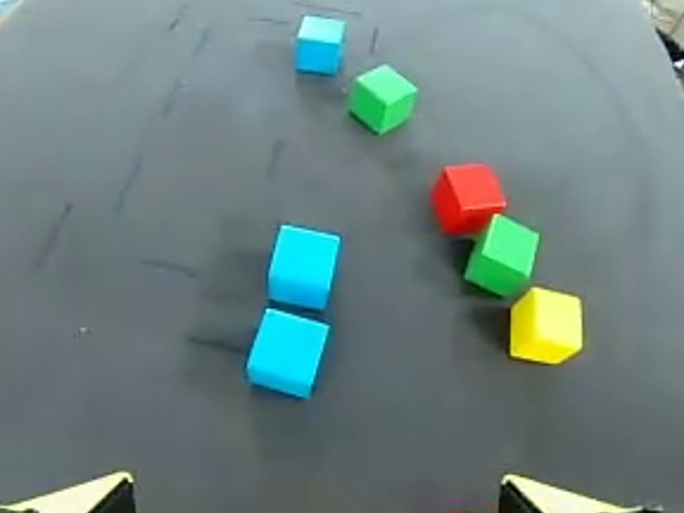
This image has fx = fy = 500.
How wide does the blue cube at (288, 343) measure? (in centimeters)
Close to 3.0 cm.
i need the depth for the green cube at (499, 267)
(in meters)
Roughly 0.255 m.
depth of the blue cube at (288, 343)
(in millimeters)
Depth: 226 mm.
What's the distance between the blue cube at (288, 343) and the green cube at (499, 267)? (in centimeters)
They're about 12.0 cm apart.
